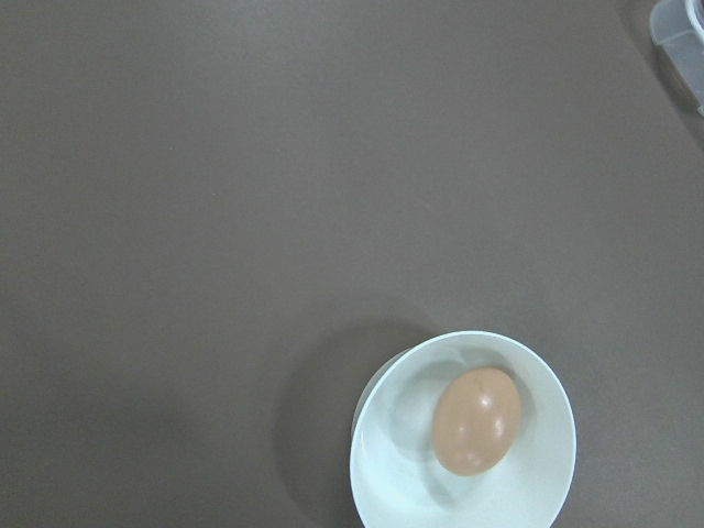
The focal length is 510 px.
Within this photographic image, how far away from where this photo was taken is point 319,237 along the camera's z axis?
281 mm

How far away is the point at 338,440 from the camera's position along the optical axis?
279mm

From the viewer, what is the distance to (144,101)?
262 mm

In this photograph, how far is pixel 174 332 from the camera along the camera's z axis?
0.26m

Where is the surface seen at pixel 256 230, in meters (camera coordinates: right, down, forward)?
(-0.051, -0.020, 0.274)

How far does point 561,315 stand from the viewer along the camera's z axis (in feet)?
1.04

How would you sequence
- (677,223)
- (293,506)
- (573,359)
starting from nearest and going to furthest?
(293,506), (573,359), (677,223)

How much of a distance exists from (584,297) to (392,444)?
152mm

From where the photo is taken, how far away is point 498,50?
31.3 cm

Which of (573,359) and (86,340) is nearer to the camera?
(86,340)

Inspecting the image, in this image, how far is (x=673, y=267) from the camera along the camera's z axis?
33.8 cm

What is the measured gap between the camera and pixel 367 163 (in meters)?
0.29

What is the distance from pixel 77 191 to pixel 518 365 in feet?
0.80

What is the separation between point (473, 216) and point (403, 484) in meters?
0.16

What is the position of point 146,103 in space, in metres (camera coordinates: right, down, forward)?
(-0.105, -0.084, 0.262)

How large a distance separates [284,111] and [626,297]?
0.795 ft

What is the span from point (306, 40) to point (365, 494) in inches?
9.67

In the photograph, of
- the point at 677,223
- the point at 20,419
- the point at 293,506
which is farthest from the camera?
the point at 677,223

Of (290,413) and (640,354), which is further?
(640,354)

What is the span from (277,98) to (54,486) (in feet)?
0.74

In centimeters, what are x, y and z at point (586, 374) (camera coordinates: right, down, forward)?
(14.6, 6.7, 31.9)

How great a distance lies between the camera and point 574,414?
316 millimetres

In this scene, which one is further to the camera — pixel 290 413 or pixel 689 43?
pixel 689 43
